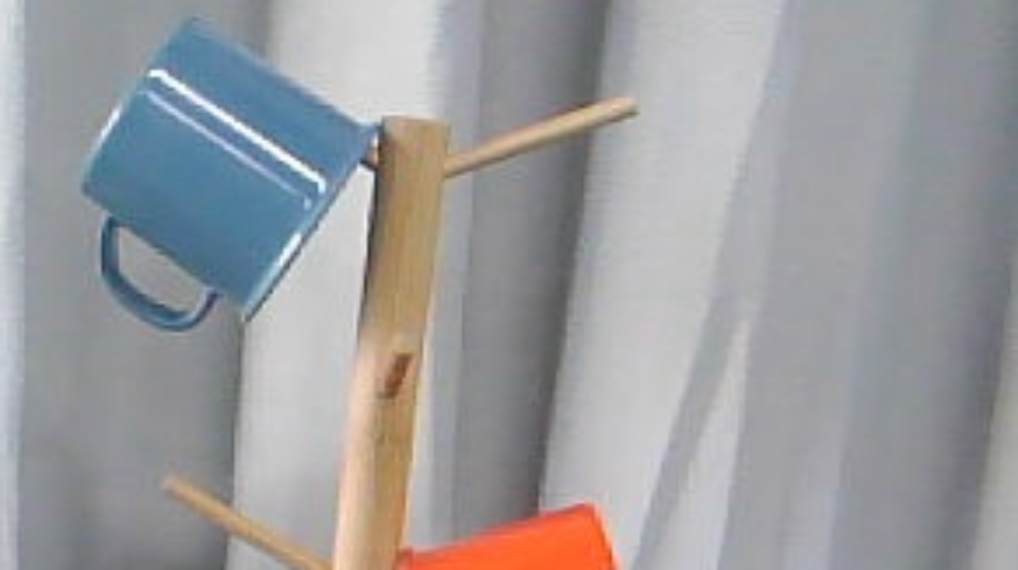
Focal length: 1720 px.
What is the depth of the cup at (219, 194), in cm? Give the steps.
True size ≈ 6.7 cm
Endpoints: (109, 117), (298, 250)
Apparent size = √((298 - 109)² + (250 - 117)²) = 231 px
Depth = focal length · true size / apparent size = 1720 · 6.7 / 231 = 49.9 cm
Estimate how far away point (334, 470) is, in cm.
72.3
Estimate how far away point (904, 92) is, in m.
0.656
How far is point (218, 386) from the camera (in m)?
0.757
